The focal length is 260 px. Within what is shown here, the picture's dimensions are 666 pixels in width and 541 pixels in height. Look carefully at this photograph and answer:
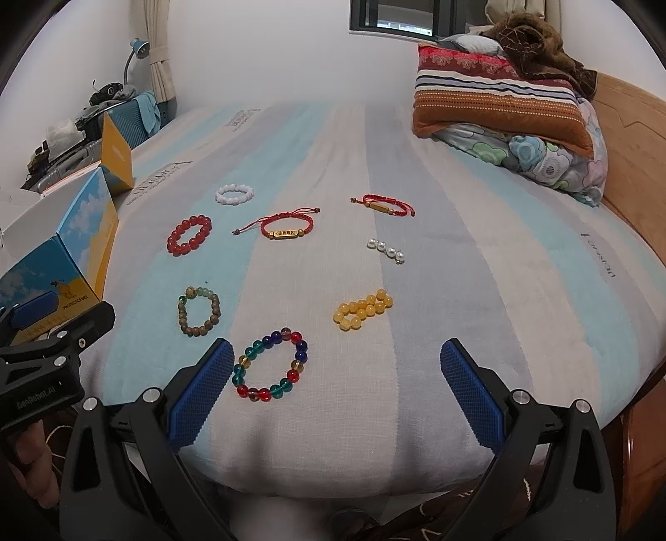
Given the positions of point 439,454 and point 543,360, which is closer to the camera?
point 439,454

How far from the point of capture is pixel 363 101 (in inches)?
41.61

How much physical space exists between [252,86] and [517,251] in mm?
1335

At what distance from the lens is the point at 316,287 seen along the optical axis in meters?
0.261

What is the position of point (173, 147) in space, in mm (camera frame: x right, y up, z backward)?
(-605, 448, -703)

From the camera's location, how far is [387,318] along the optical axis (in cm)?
23.8

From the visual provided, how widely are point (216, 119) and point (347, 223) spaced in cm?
101.9

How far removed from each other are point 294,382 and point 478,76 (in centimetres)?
104.8

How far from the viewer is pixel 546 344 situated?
0.211 meters

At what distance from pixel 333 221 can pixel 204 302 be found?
0.650 ft

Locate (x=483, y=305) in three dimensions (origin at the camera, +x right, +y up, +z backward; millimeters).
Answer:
(159, -38, -251)

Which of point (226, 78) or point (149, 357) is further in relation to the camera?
point (226, 78)

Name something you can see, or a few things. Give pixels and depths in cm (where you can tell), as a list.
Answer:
- striped bed (416, 258): 30.2 cm
- yellow bead bracelet (363, 310)
- short pearl string (382, 248)
- multicoloured glass-bead bracelet (270, 364)

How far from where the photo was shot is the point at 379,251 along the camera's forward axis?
306mm

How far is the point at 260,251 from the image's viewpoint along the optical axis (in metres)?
0.296

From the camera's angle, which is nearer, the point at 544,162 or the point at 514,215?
the point at 514,215

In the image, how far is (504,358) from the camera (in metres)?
0.204

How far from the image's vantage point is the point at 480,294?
0.263 metres
